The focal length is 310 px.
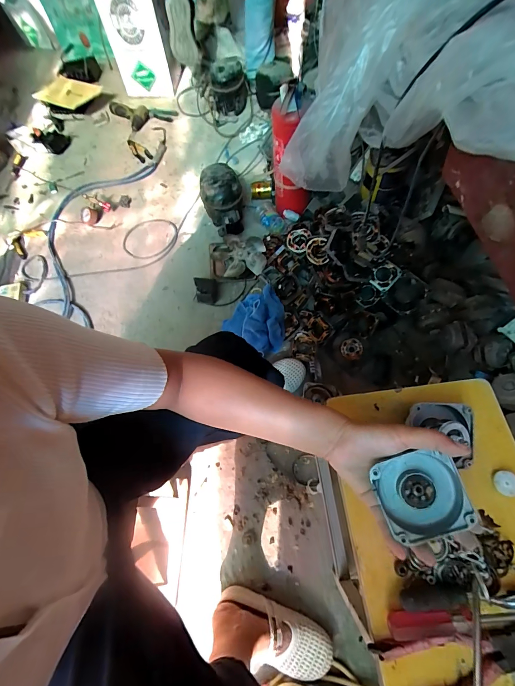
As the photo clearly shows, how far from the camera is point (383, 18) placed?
451 millimetres

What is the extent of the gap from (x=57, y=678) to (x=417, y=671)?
1.307 ft

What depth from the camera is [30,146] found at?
4.508 ft

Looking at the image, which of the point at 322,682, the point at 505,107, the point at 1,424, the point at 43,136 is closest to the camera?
the point at 1,424

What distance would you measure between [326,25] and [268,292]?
61.2 centimetres

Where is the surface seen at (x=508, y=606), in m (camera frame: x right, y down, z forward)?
(0.265, 0.280, 0.332)

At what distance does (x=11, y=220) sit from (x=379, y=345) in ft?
5.166

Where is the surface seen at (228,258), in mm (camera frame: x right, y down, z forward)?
(-98, -284, 1046)

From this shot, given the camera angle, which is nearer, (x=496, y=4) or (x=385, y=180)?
(x=496, y=4)

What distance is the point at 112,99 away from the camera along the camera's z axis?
1.370m

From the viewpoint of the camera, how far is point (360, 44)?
18.91 inches

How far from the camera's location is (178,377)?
0.368 metres

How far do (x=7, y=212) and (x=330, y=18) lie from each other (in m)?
1.427

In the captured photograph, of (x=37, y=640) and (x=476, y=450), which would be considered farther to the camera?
(x=476, y=450)

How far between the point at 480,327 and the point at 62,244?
1.435 metres

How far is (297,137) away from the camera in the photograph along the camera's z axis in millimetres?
588

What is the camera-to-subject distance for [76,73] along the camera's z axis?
4.725 ft

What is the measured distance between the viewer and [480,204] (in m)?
0.411

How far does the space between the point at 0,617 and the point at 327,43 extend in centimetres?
90.2

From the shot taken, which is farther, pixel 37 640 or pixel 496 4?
pixel 496 4

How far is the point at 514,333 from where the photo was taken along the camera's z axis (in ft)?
2.882

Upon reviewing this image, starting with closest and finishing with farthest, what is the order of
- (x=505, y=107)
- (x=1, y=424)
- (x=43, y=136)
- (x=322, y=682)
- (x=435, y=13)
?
(x=1, y=424) → (x=505, y=107) → (x=435, y=13) → (x=322, y=682) → (x=43, y=136)

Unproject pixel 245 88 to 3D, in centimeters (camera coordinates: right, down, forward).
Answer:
(-5.0, -105.7, 129.7)
